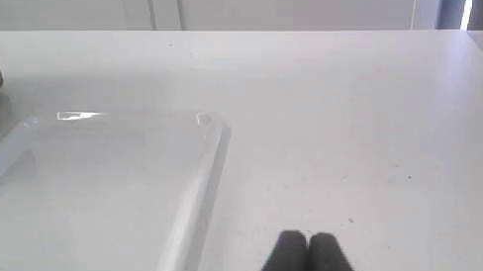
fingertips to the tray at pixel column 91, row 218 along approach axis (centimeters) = 23.3
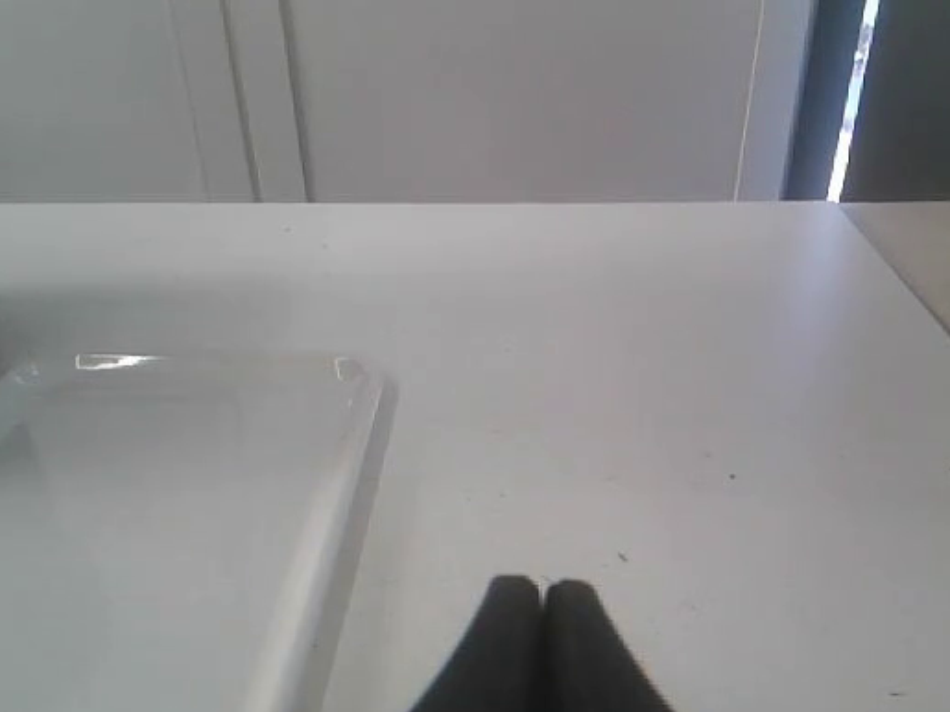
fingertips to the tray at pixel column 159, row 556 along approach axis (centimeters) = 23.1
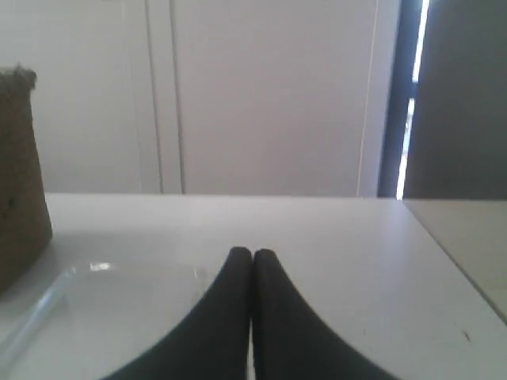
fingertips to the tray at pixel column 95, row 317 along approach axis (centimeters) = 25.6
